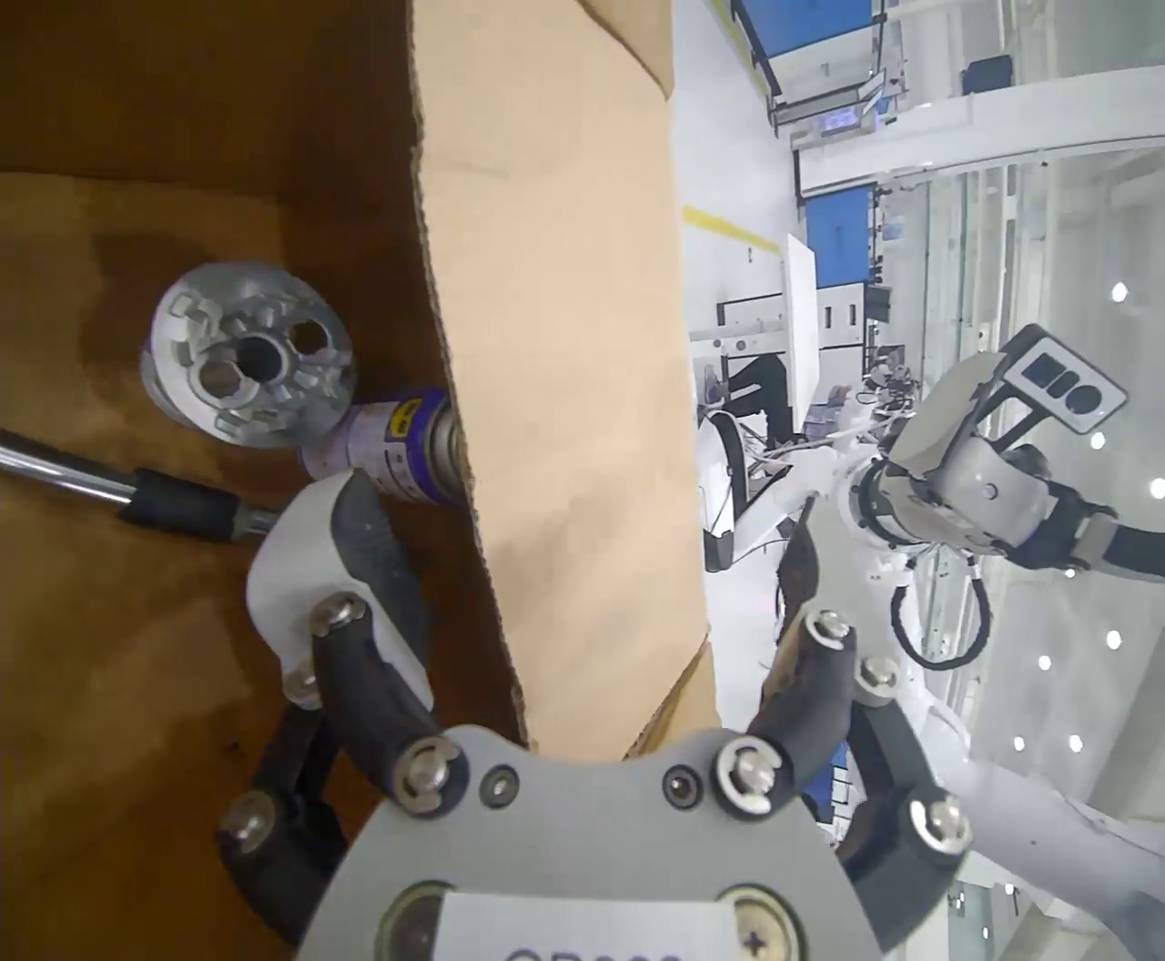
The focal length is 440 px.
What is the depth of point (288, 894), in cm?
5.6
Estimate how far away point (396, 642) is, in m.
0.08
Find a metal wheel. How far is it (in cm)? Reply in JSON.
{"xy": [245, 355], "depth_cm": 13.3}
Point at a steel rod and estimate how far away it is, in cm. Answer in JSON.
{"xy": [126, 490], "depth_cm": 13.5}
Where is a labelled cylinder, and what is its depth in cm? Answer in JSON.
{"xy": [401, 440], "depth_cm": 15.6}
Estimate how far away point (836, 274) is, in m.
5.28
